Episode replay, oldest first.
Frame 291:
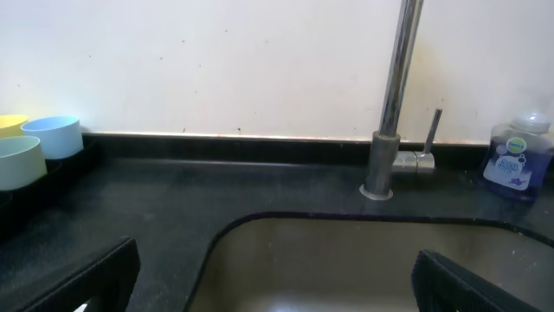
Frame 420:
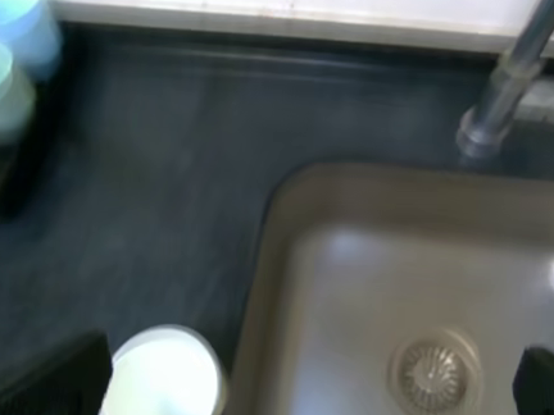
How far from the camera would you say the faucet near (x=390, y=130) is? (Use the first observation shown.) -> Somewhere near 37.7 centimeters.
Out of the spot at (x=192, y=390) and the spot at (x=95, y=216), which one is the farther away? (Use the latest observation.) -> It's the spot at (x=95, y=216).
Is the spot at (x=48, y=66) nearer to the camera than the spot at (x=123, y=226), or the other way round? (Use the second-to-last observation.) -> Looks like the spot at (x=123, y=226).
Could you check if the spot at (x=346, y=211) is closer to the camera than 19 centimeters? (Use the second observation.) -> No.
